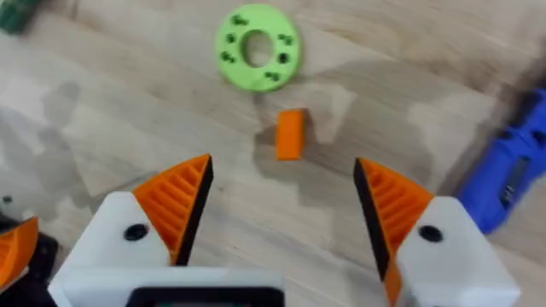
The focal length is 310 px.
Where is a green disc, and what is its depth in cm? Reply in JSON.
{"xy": [257, 17], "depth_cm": 31.6}
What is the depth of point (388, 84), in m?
0.328
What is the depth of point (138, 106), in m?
0.372
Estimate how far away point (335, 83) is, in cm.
33.5
